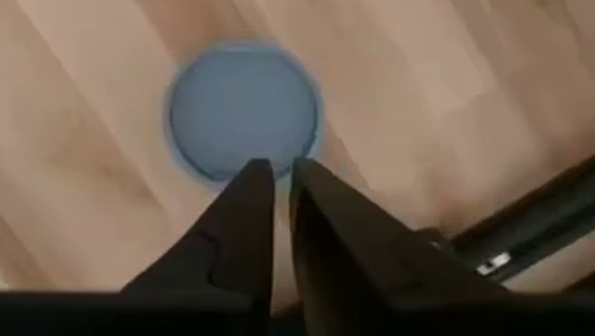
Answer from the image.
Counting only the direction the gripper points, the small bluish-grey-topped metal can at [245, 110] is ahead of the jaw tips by 14.7 cm.
